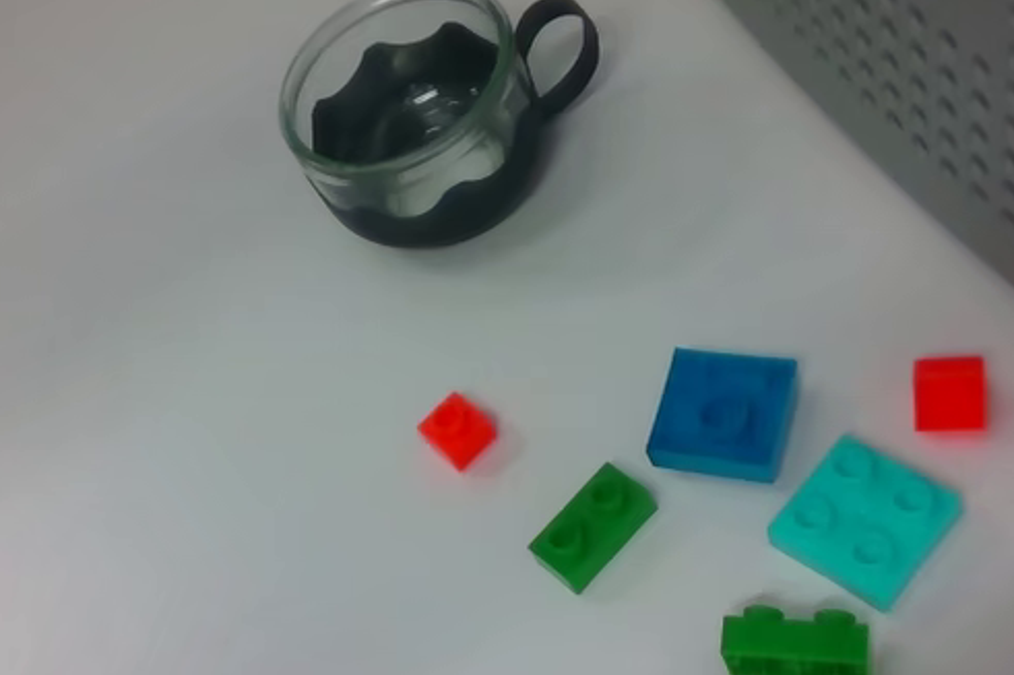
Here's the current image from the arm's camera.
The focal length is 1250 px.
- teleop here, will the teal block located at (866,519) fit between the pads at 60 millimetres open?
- Yes
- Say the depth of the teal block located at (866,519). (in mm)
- Approximately 292 millimetres
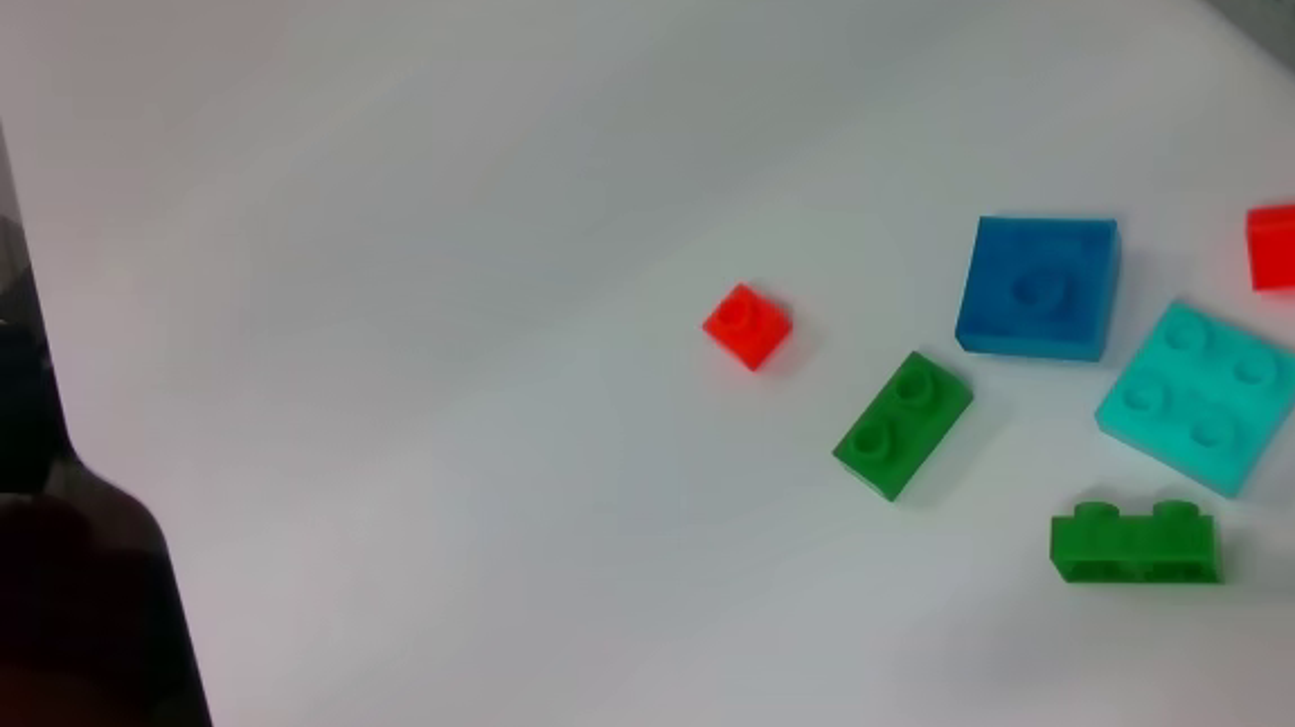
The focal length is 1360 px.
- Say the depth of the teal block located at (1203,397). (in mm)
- Approximately 283 millimetres
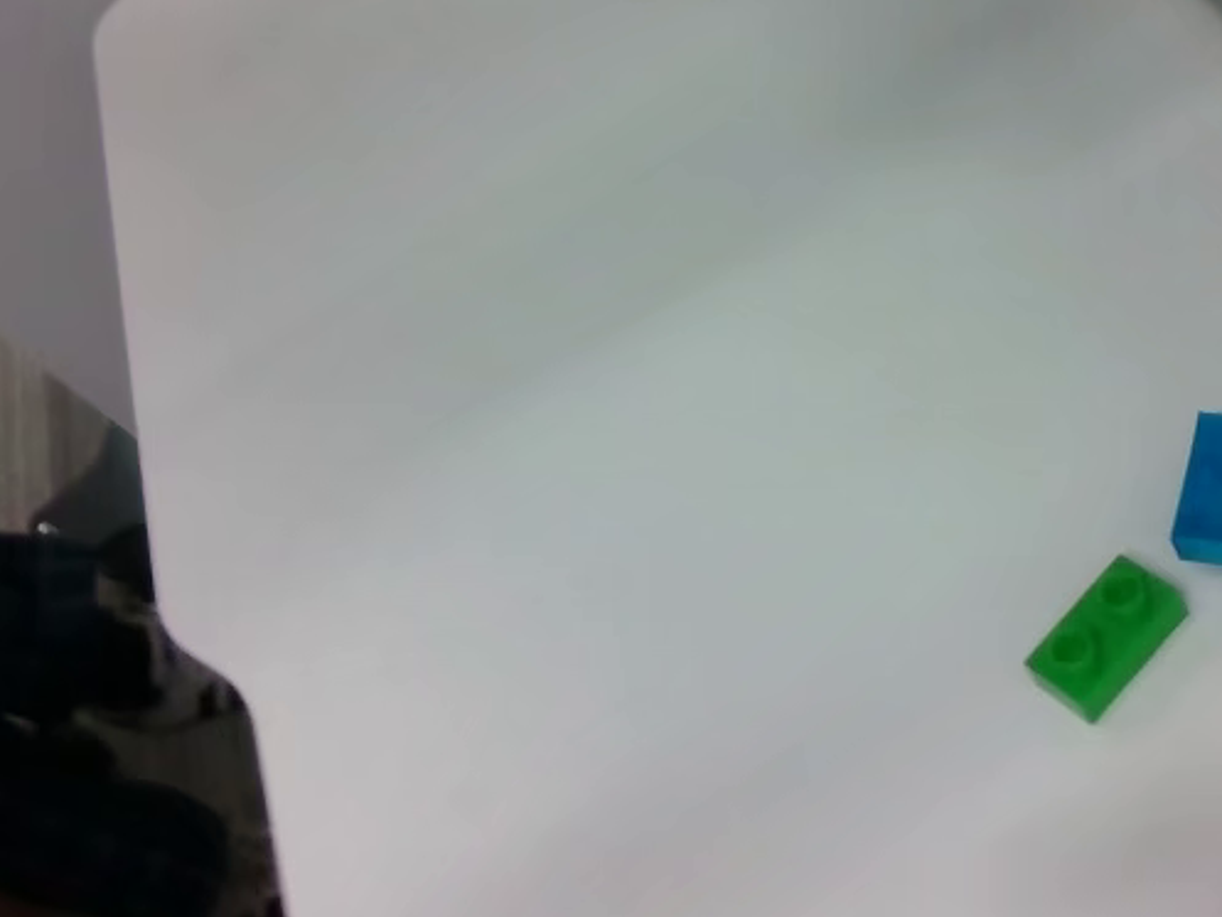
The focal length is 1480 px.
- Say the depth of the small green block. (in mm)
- Approximately 297 millimetres
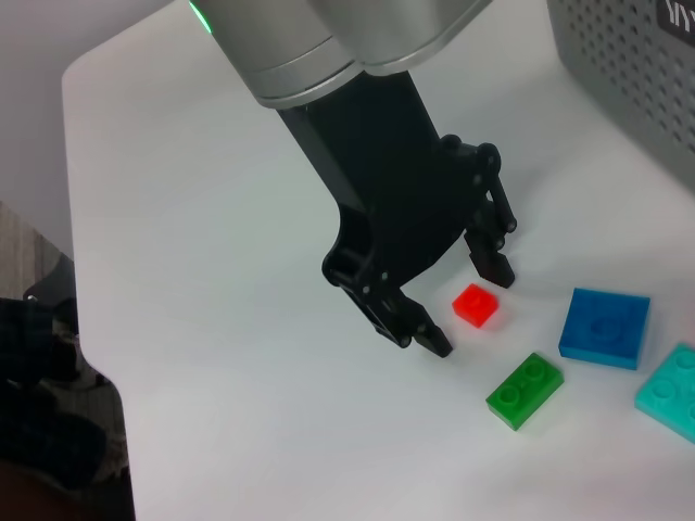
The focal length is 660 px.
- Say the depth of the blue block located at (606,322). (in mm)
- Approximately 286 millimetres
